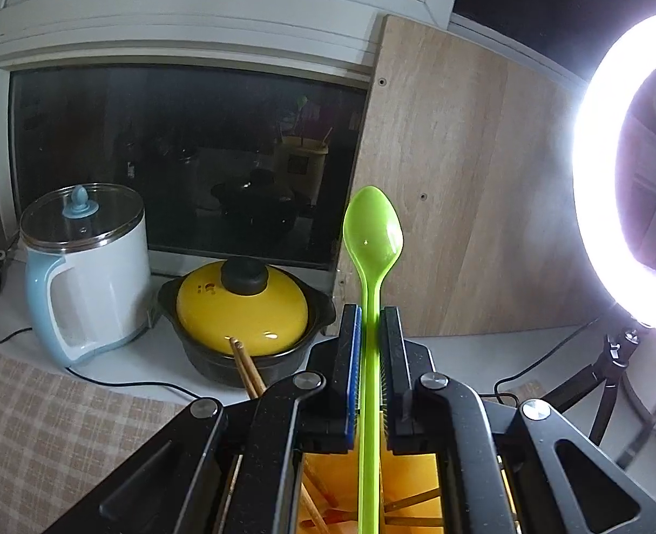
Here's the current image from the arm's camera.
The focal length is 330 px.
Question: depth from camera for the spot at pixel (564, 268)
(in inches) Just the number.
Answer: 19

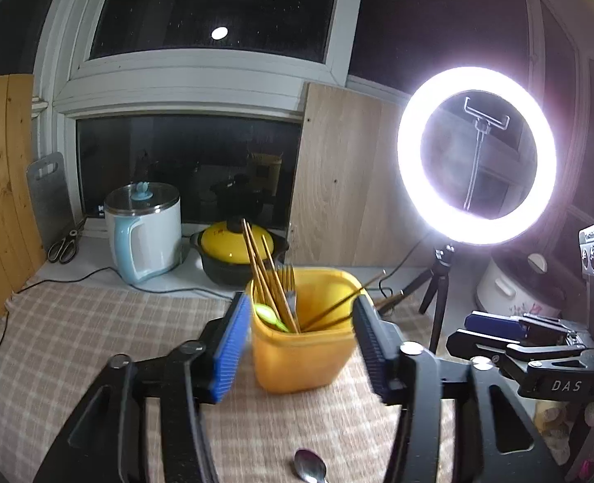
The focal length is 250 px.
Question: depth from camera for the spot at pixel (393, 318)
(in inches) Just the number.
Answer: 19

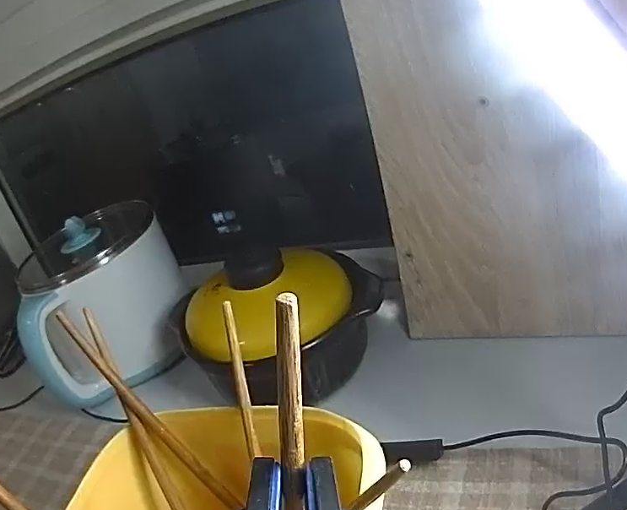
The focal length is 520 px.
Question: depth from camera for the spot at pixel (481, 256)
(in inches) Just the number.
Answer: 16

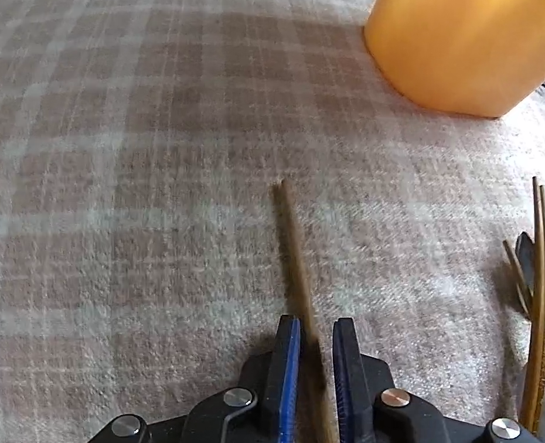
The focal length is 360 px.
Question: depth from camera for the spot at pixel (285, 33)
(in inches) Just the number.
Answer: 8

